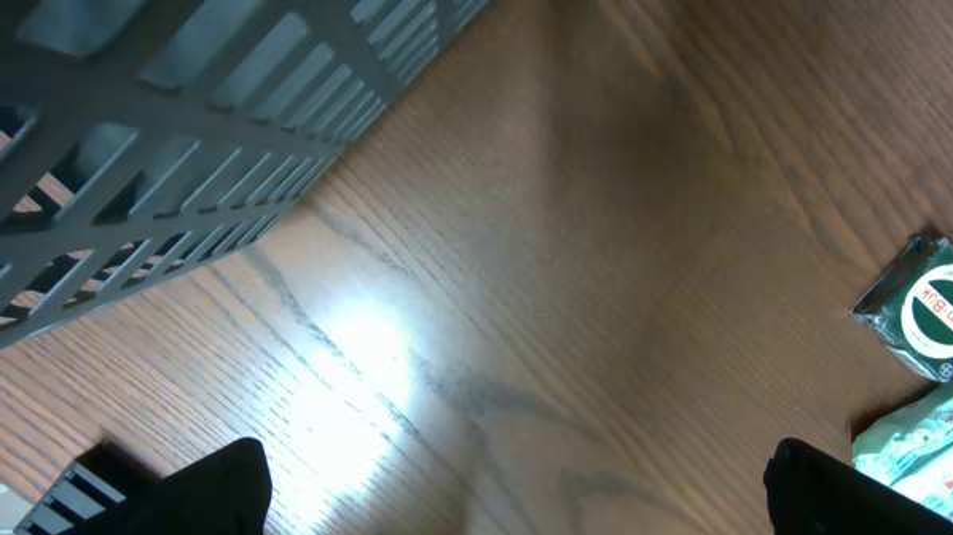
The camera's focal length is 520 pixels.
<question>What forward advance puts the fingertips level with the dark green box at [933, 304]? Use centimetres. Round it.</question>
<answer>19 cm</answer>
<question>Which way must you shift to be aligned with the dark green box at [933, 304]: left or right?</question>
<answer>right</answer>
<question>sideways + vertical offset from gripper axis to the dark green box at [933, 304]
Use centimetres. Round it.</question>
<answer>right: 24 cm, then down: 7 cm</answer>
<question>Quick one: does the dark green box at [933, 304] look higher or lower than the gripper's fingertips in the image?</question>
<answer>higher</answer>
